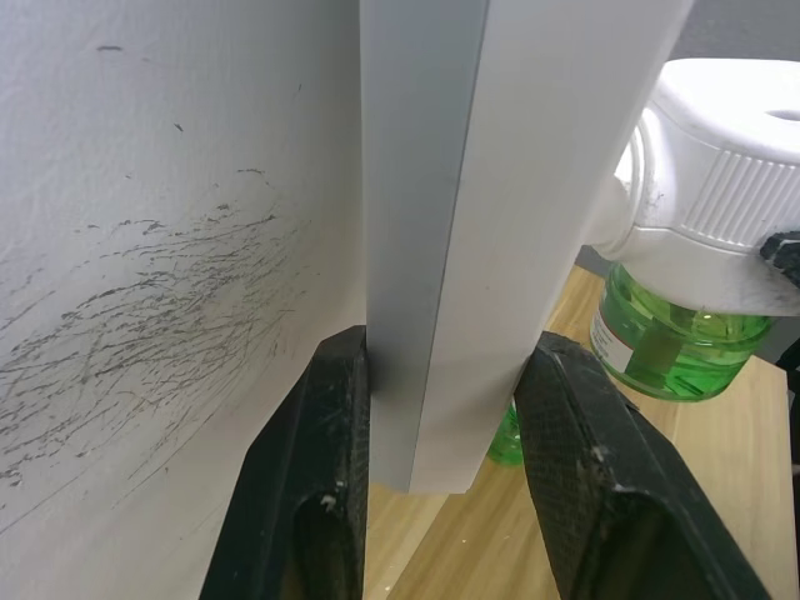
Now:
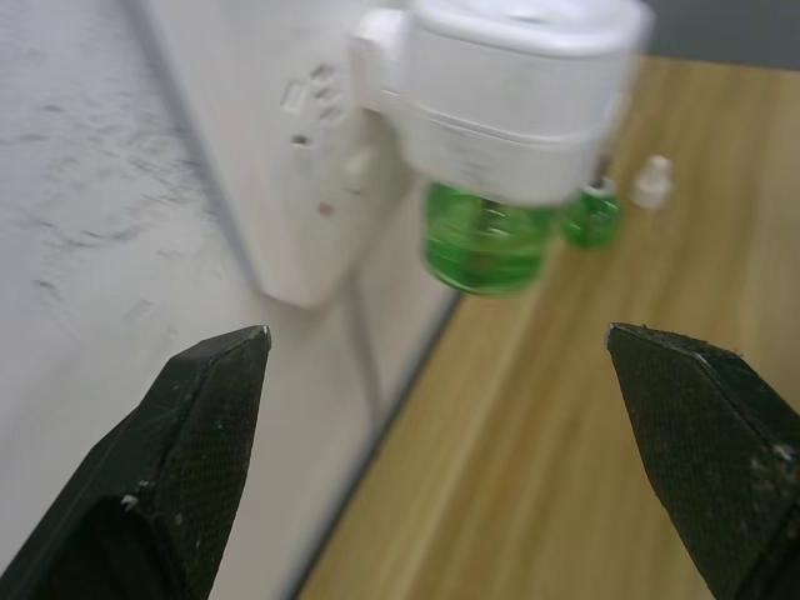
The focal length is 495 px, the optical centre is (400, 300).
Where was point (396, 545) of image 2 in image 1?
out of view
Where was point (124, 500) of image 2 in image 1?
on the gripper
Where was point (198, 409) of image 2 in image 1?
on the gripper
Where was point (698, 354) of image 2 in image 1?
on the gripper
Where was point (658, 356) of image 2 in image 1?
on the gripper
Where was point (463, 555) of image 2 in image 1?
out of view
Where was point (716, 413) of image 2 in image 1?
on the gripper
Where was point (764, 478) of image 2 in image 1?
on the gripper
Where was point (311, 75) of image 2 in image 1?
moved
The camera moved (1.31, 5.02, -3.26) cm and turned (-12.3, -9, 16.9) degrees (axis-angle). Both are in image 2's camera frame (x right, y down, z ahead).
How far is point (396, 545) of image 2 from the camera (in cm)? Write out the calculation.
Same point in image 1: out of view, so can't triangulate
Estimated depth: about 29.8 cm
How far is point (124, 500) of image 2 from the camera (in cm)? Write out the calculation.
Same point in image 1: it moves with the camera, so can't triangulate
Estimated depth: about 5.6 cm
